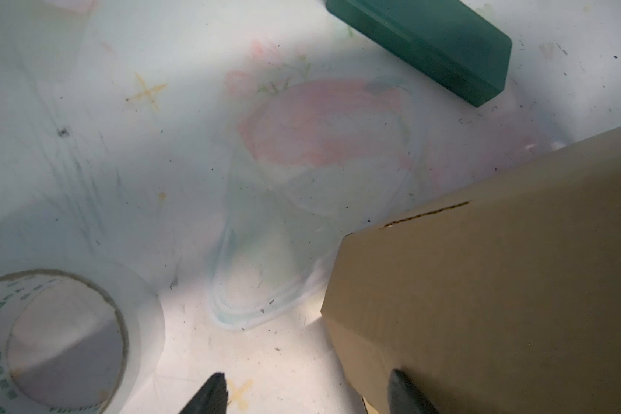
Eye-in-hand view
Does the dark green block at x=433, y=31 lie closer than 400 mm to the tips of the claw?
yes
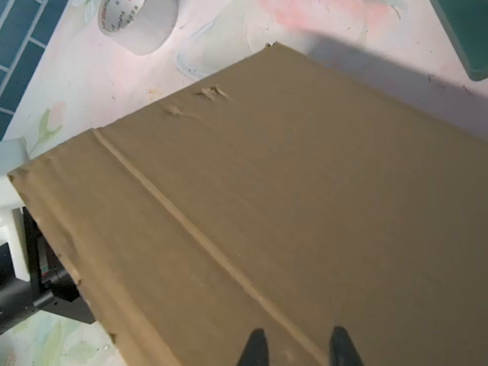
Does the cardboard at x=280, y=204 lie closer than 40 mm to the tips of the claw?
no
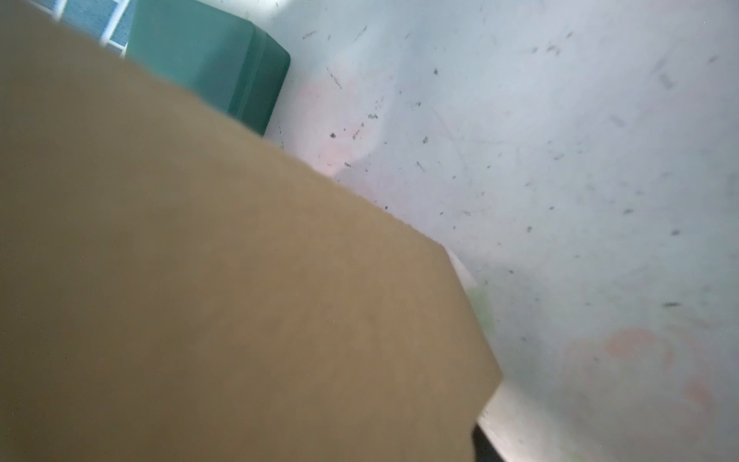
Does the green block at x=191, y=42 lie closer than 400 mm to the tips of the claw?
yes
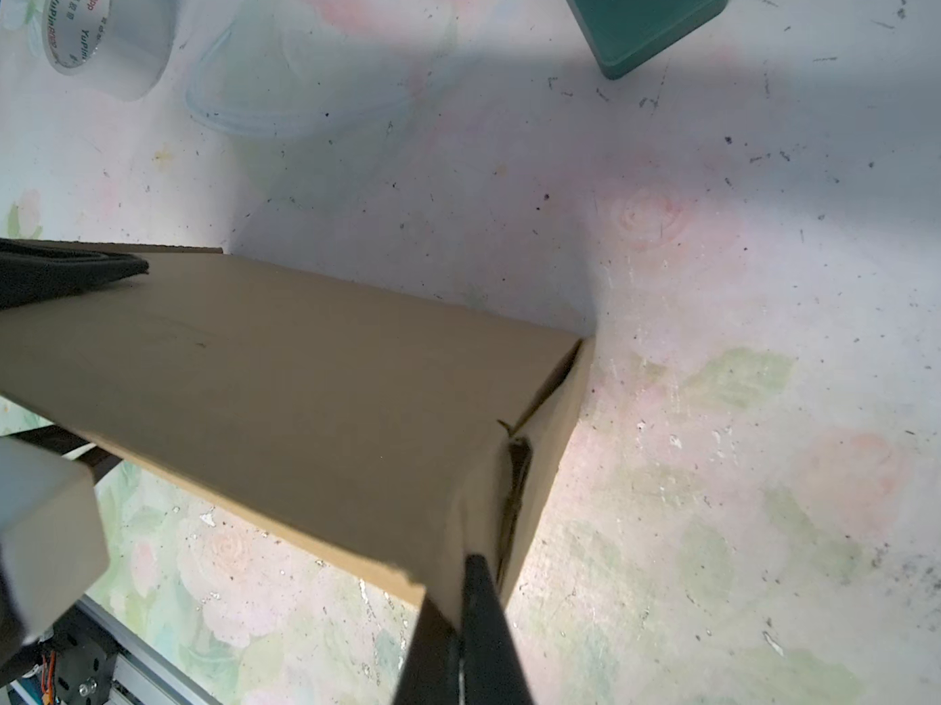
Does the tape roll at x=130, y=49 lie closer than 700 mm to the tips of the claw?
yes
